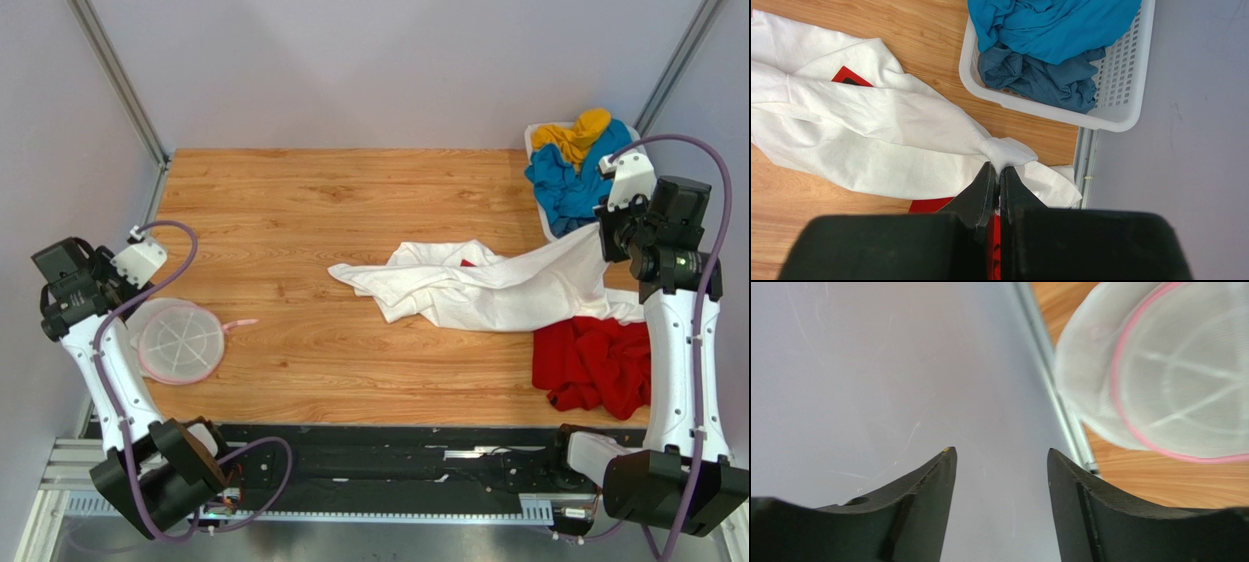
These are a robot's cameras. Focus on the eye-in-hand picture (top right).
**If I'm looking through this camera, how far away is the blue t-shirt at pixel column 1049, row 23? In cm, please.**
31.5 cm.

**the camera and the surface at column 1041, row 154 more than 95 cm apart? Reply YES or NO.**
NO.

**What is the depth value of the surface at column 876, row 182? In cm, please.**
35.2 cm.

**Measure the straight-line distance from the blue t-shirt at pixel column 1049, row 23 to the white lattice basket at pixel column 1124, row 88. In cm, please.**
16.2 cm.

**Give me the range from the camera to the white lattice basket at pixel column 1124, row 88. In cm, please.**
38.3 cm.

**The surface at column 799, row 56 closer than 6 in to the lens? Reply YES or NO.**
NO.

